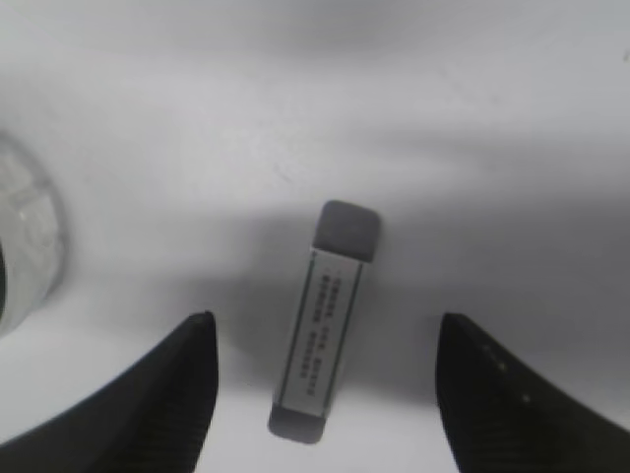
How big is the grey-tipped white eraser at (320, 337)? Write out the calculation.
Real span ~ 6.5 cm
Edges: (295, 441), (354, 205)
Span in pixels = sqrt((354 - 295)**2 + (441 - 205)**2) = 243 px
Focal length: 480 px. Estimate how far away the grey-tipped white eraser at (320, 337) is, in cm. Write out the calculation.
Depth = focal length * real span / span in pixels = 480 * 6.5 / 243 = 12.8 cm
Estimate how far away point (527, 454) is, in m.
0.073
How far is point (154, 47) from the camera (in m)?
0.115
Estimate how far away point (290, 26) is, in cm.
11.1
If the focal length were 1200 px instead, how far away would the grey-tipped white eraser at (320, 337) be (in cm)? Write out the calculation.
Depth = focal length * real span / span in pixels = 1200 * 6.5 / 243 = 32.1 cm
